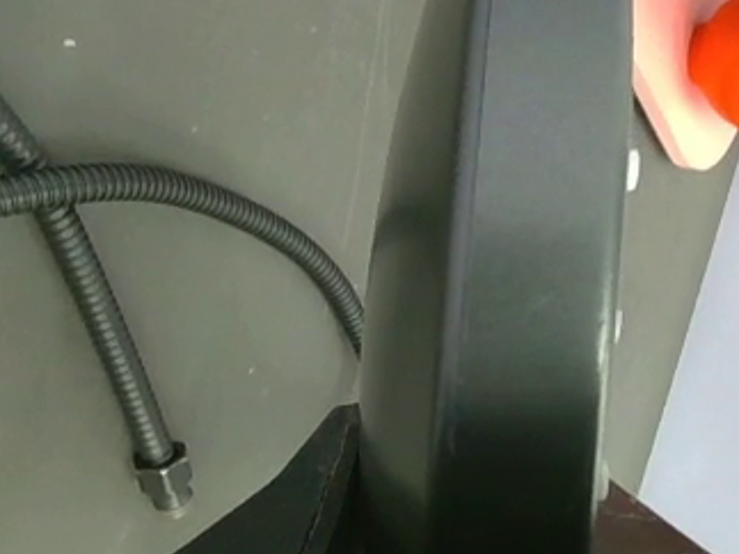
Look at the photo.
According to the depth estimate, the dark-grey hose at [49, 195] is 314 mm from the camera.
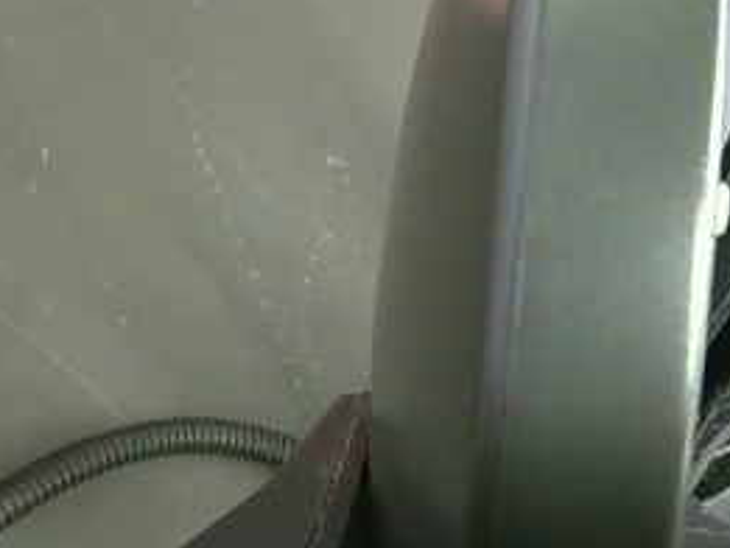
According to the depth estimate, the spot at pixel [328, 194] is 557 mm from the camera.
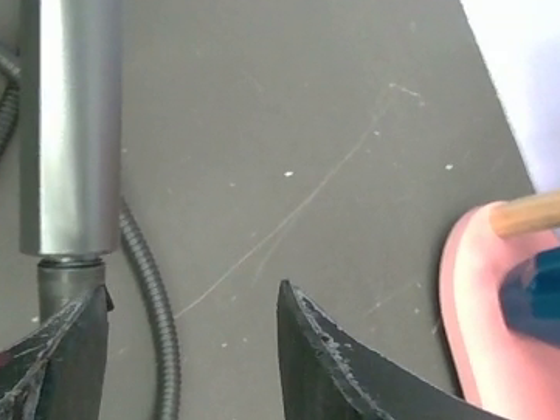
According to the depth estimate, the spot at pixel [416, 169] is 538 mm from the camera.
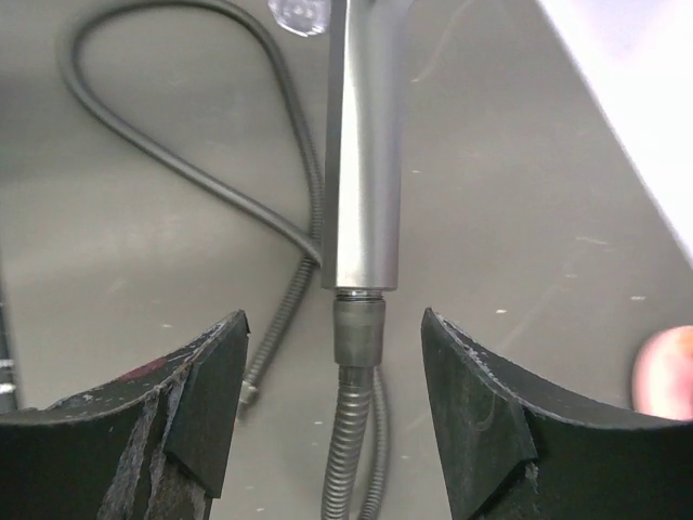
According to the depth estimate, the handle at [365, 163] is 172 mm from the camera.
